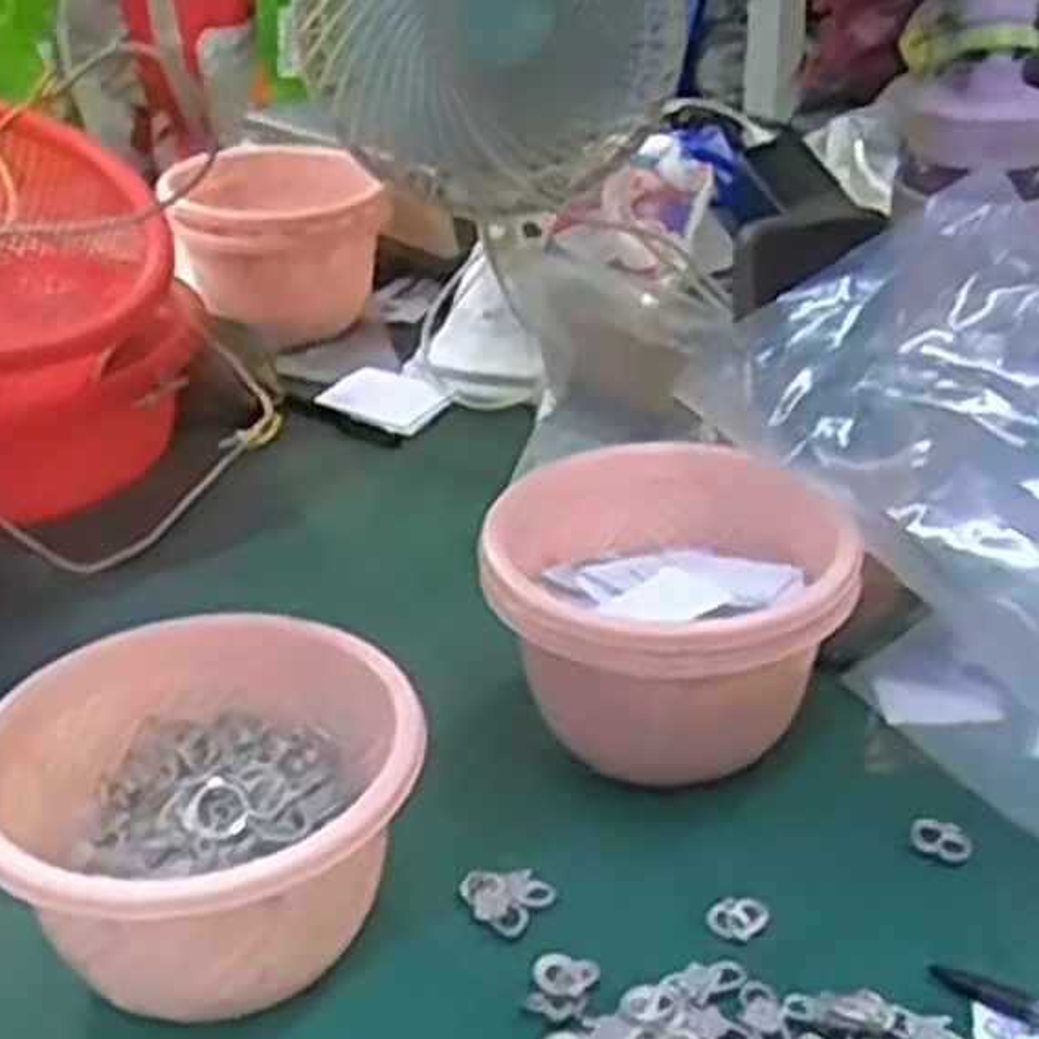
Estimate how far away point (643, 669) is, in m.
0.57
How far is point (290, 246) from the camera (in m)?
0.97
